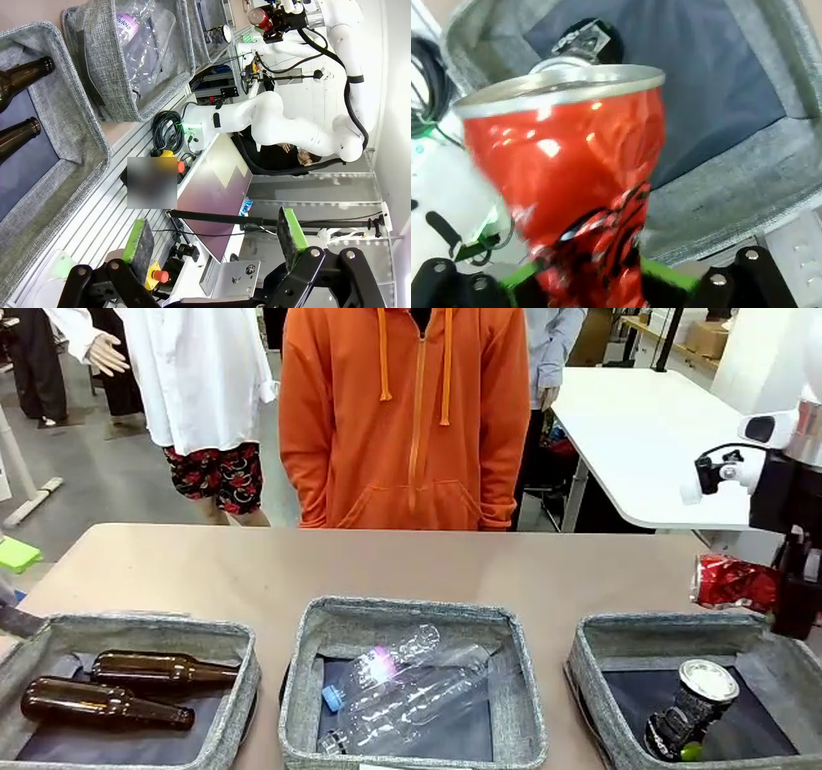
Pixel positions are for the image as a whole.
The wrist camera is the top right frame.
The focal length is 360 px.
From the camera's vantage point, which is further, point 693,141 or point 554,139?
point 693,141

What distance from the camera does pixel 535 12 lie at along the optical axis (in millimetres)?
284

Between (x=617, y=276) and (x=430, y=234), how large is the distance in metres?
0.371

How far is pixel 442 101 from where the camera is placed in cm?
45.8

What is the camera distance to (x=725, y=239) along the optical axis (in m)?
0.300

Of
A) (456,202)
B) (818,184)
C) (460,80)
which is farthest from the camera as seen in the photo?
(456,202)

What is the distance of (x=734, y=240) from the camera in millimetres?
291

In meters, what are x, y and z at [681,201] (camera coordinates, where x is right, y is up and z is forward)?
(0.067, -0.049, 0.362)

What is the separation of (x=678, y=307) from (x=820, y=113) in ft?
0.837

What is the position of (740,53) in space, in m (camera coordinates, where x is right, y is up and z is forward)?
(0.110, 0.086, 0.295)

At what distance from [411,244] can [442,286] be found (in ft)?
1.075

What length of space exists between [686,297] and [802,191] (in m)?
0.228

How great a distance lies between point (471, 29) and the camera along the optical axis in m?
0.248

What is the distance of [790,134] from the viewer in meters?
0.314

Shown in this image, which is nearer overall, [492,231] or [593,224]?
[593,224]

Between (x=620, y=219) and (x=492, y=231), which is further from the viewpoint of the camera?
(x=492, y=231)

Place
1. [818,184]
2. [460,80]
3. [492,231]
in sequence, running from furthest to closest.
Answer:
[492,231]
[818,184]
[460,80]

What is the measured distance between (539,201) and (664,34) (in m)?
0.240

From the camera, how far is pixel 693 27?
0.288 meters

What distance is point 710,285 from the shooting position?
0.100 meters

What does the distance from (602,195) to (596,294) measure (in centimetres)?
3.1

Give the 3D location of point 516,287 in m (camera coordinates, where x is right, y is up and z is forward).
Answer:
(-0.030, -0.042, 0.104)

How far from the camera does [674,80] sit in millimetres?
313
